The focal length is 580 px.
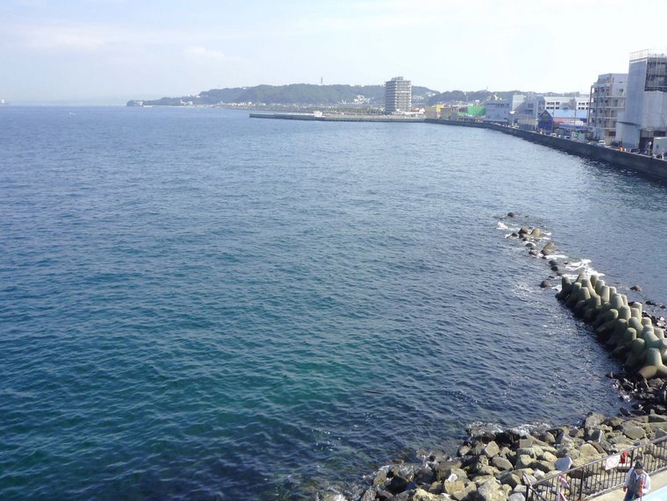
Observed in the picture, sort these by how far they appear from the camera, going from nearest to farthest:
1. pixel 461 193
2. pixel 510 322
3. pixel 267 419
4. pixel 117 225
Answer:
pixel 267 419, pixel 510 322, pixel 117 225, pixel 461 193

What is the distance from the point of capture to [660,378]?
74.2 feet

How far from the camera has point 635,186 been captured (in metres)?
68.7

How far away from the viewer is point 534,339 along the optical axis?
26958mm

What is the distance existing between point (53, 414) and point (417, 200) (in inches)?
1830

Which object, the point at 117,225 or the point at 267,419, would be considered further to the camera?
the point at 117,225

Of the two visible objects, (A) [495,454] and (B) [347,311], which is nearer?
(A) [495,454]

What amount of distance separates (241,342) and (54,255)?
19.3 metres

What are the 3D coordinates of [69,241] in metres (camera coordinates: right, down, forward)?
(-18.84, -0.60, 42.36)

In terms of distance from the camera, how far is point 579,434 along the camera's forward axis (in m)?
18.7

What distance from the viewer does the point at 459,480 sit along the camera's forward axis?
1582 centimetres

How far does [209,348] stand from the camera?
25.5m

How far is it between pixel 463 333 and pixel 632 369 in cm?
730

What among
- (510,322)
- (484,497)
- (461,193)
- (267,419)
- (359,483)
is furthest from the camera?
(461,193)

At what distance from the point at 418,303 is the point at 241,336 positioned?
32.3ft

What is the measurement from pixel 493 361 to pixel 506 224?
1133 inches

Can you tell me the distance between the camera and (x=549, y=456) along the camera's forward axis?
55.0 ft

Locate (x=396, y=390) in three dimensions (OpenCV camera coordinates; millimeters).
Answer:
(2439, 5417, 22307)

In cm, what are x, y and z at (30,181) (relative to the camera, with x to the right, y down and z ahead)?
(-3554, -808, 6983)

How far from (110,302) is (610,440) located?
24.2 metres

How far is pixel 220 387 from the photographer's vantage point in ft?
73.6

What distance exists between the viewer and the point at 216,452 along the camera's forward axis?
61.1 ft

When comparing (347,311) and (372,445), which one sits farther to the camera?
(347,311)
